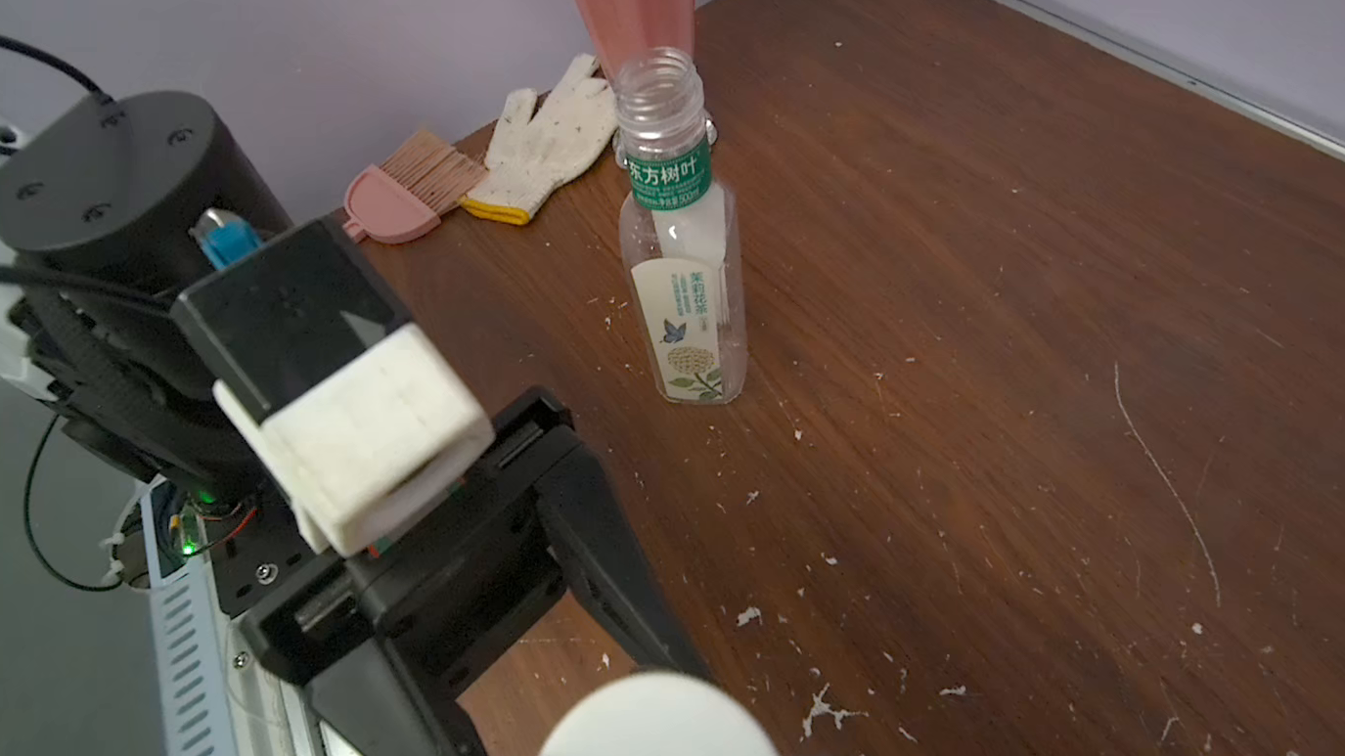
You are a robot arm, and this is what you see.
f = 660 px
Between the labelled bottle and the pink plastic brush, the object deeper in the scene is the pink plastic brush.
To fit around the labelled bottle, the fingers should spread 60 mm.
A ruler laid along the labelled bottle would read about 197 mm.
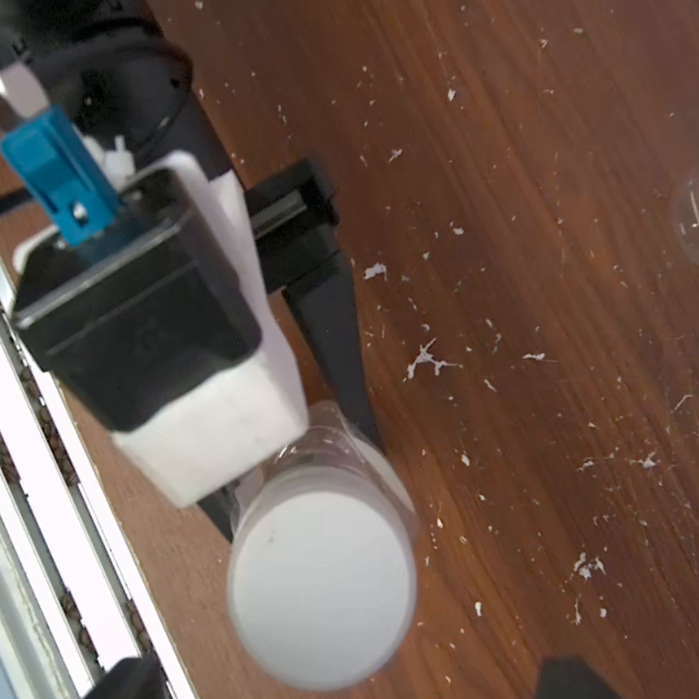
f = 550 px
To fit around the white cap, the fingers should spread 37 mm.
